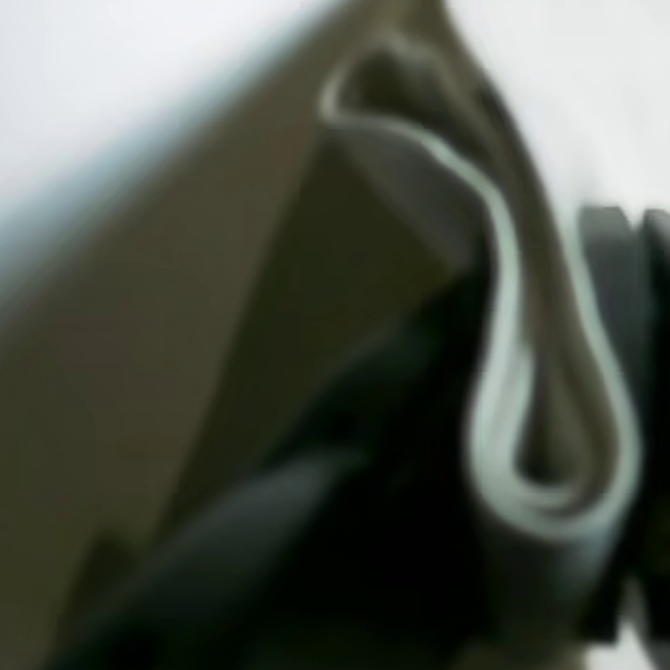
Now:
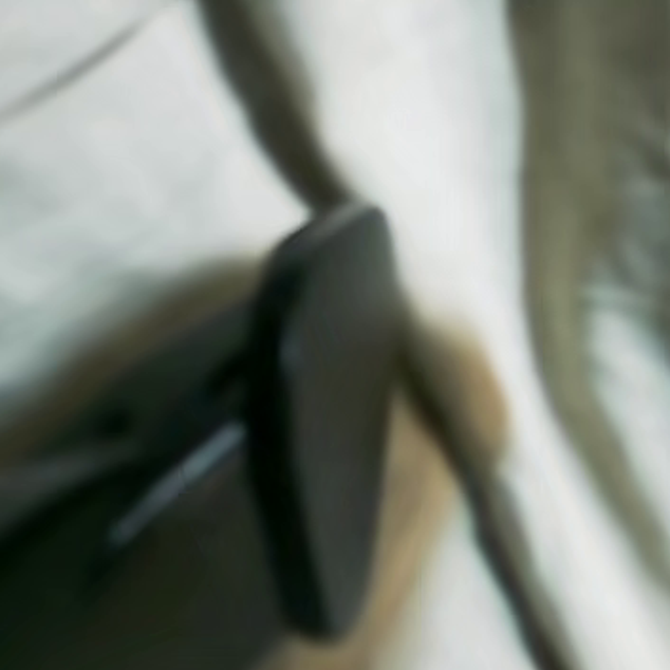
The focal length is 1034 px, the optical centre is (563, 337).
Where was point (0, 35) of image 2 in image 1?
out of view
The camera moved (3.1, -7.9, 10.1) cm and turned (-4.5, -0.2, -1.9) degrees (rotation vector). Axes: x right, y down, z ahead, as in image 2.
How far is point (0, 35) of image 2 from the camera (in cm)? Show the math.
Match in image 1: out of view, so can't triangulate
Depth ≈ 10.2 cm
